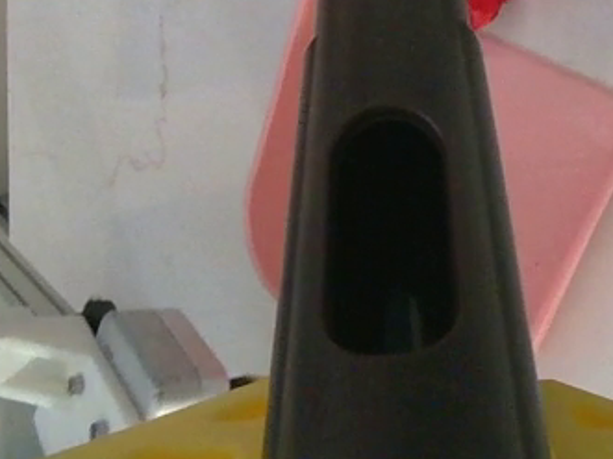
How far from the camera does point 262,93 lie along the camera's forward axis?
33.3 centimetres

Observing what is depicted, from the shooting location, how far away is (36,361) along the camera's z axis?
0.732ft

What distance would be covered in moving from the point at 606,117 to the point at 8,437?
0.661 metres

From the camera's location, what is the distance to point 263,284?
0.364 meters

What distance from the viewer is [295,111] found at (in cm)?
31.8

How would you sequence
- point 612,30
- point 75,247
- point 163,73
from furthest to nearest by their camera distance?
point 75,247
point 163,73
point 612,30

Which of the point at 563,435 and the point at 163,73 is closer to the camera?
the point at 563,435

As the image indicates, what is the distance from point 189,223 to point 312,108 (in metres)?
0.330

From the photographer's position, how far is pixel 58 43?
0.476 meters

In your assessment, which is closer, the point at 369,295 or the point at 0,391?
the point at 369,295

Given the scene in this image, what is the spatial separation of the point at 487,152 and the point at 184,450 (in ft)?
0.139

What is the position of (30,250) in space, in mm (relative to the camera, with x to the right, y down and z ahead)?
(-204, 14, 583)

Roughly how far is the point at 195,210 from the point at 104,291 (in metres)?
0.137

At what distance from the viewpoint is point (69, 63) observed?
46.8 cm

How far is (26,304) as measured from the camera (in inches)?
24.05

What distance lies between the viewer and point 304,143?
7.7 centimetres

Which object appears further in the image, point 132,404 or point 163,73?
point 163,73

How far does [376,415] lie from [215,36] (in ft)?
1.028

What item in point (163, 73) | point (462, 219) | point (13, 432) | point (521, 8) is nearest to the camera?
point (462, 219)

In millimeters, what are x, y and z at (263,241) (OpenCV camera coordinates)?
(-19, 5, 356)

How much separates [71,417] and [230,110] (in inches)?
6.71

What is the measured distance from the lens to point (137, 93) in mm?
414

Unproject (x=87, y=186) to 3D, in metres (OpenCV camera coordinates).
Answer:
(-0.136, -0.029, 0.484)
